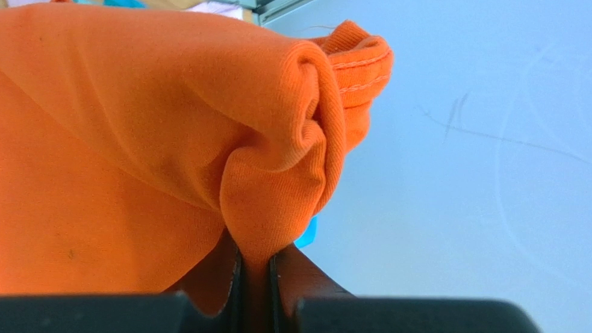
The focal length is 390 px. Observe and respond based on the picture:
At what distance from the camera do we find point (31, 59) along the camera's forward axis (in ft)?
0.467

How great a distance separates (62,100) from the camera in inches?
5.56

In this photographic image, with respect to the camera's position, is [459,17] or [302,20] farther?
[302,20]

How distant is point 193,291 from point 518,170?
40.4 cm

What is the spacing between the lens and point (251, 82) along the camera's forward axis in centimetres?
9.1

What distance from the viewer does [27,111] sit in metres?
0.162

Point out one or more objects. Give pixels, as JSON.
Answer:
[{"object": "orange t-shirt", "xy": [106, 136]}]

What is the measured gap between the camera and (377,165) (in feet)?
1.604

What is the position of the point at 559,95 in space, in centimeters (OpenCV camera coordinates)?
(23.8, -6.4, 37.4)

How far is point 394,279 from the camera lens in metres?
0.485

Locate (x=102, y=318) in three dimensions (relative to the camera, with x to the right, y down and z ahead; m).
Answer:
(-0.016, 0.013, 0.030)

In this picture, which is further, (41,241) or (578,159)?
(578,159)

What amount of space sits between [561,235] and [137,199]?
391 mm

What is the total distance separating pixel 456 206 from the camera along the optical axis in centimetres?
43.8

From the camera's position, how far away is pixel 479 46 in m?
0.408

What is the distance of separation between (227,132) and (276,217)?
0.027m

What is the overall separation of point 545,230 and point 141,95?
1.331 ft

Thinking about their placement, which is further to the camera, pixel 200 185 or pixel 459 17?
pixel 459 17
